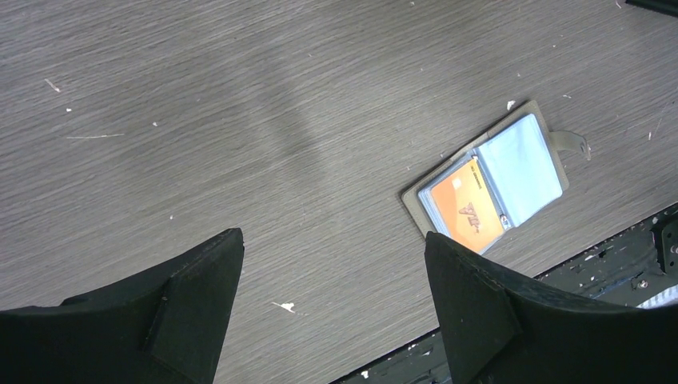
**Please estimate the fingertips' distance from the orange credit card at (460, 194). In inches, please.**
Estimated at 8.0 inches.

